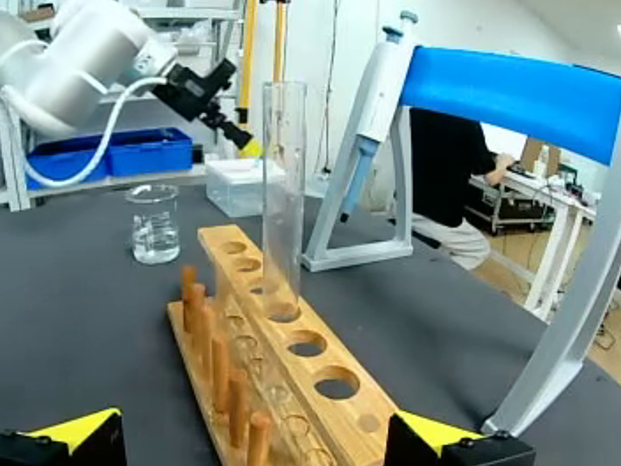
Operator: When you look at this picture and think about how far things are from the camera, which would you say is nearer, point (x=325, y=165) or point (x=55, y=196)?
Robot: point (x=55, y=196)
Operator: Point (x=103, y=364): how much farther than point (x=39, y=413)?
Robot: 0.06 m
Operator: Tell me how far into the scene point (x=477, y=45) sits, measured from the camera.
Robot: 3.19 m
Operator: In this picture, how far from the camera is point (x=179, y=117)?
Robot: 2.19 m
Operator: depth of point (x=126, y=422)
Robot: 0.21 m
Operator: Report the point-to-point distance between point (x=179, y=117) and point (x=477, y=45).
Robot: 2.99 m
Operator: Work out how far point (x=103, y=364) is from point (x=325, y=165).
Robot: 2.65 m
